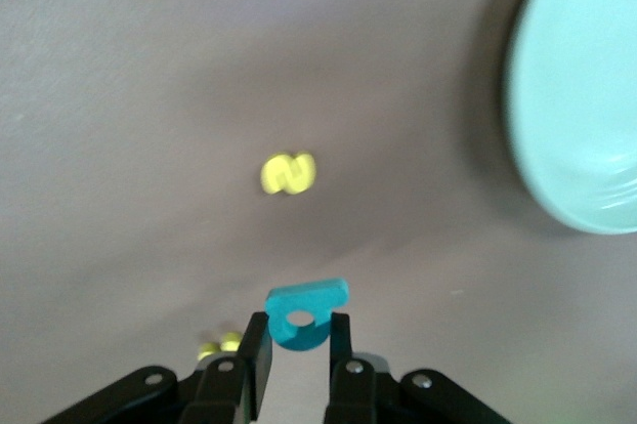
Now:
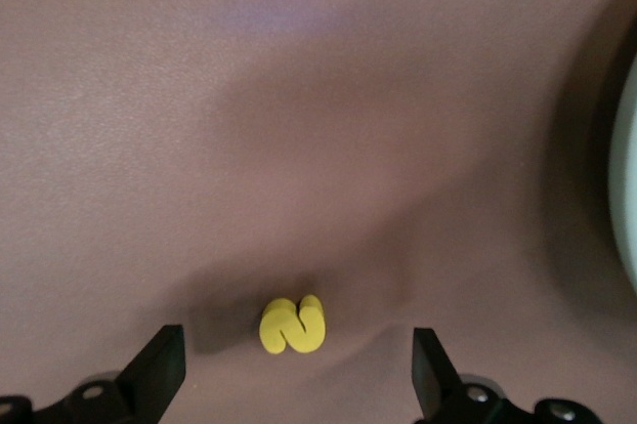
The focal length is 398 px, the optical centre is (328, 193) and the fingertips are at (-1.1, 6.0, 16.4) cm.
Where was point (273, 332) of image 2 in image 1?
[271, 177]
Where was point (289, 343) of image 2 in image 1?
[284, 185]
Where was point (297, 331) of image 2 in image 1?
[291, 175]
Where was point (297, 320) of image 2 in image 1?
[292, 166]
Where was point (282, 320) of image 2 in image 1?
[278, 167]
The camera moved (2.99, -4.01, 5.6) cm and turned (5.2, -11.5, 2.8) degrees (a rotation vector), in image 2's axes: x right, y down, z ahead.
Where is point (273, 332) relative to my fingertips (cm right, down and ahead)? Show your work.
Match in image 1: (271, 177)
Lens distortion: small
Without the rotation = (271, 177) rotated by (-5.2, 11.5, -2.8) degrees = (351, 214)
Parallax in y = 214 − 332 = -118 px
Pixels from centre = 214 − 193 = 21 px
Depth = (focal length × move down − pixels from centre × move ahead) ÷ parallax = (398 × (-4.01) − 21 × 5.6) ÷ (-118) = (-1595.98 − 117.6) ÷ (-118) = -1713.58 ÷ (-118) = 14.5 cm
Right of the camera = (x − centre x) × depth ÷ focal length = (273 − 328) × 14.5 ÷ 398 = -2.0 cm
Down from the camera = (y − centre y) × depth ÷ focal length = (332 − 193) × 14.5 ÷ 398 = 5.1 cm
Offset = (right, down, depth) − fingertips = (-2.0, 5.1, 14.5) − (-1.1, 6.0, 16.4) = (-0.9, -0.9, -1.9) cm
Would the fingertips close on that exact spot? maybe
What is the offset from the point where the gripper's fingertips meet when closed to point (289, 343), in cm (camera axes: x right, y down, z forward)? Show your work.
Match in image 1: (284, 185)
Lens distortion: small
Without the rotation = (284, 185) rotated by (-5.2, 11.5, -2.8) degrees = (365, 221)
Parallax in y = 221 − 343 = -122 px
Pixels from centre = 221 − 193 = 28 px
Depth = (focal length × move down − pixels from centre × move ahead) ÷ parallax = (398 × (-4.01) − 28 × 5.6) ÷ (-122) = (-1595.98 − 156.8) ÷ (-122) = -1752.78 ÷ (-122) = 14.4 cm
Right of the camera = (x − centre x) × depth ÷ focal length = (289 − 328) × 14.4 ÷ 398 = -1.4 cm
Down from the camera = (y − centre y) × depth ÷ focal length = (343 − 193) × 14.4 ÷ 398 = 5.4 cm
Offset = (right, down, depth) − fingertips = (-1.4, 5.4, 14.4) − (-1.1, 6.0, 16.4) = (-0.3, -0.6, -2.0) cm
Would the fingertips close on that exact spot? yes
